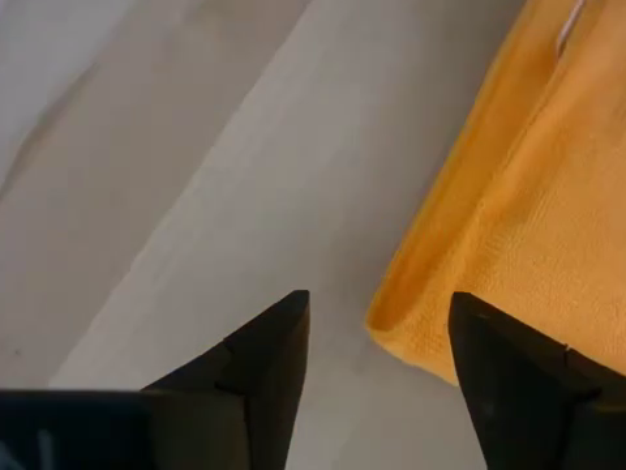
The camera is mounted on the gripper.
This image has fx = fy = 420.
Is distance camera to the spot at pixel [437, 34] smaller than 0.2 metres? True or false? True
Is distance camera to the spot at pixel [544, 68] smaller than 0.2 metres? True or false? True
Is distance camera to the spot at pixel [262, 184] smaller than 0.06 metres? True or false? False
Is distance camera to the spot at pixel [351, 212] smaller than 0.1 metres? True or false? False
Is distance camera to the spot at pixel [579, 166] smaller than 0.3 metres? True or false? True
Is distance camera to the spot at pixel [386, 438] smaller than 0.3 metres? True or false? True
